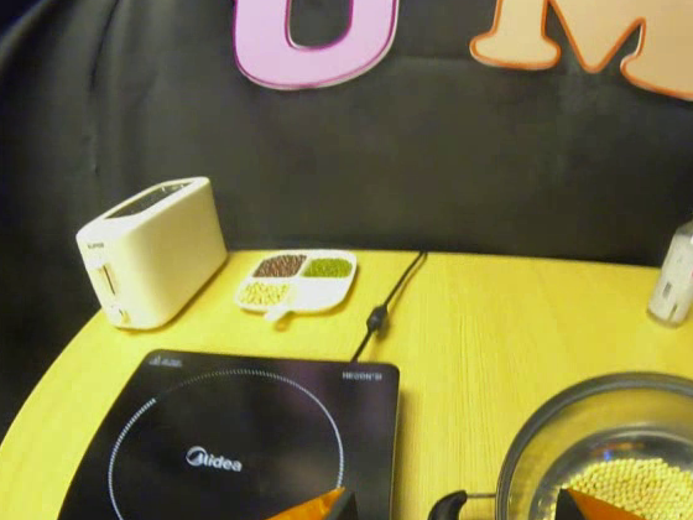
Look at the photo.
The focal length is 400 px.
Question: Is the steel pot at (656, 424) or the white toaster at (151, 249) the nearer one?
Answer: The steel pot.

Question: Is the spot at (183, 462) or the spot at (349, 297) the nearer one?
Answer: The spot at (183, 462).

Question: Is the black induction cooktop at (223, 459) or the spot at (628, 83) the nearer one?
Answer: The black induction cooktop at (223, 459).

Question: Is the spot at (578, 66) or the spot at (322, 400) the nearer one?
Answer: The spot at (322, 400).

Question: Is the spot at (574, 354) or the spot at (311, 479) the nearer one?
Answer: The spot at (311, 479).

